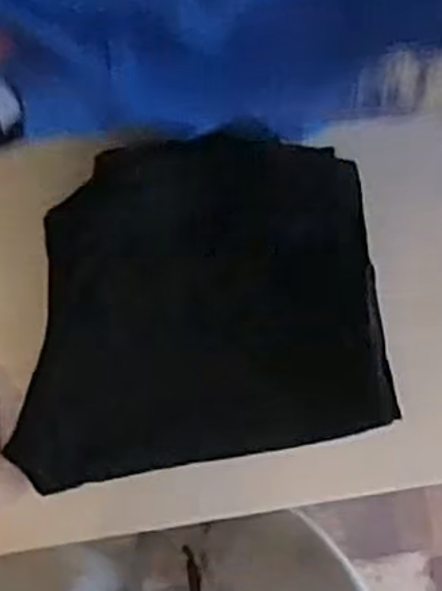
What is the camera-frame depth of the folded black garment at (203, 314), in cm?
63.9
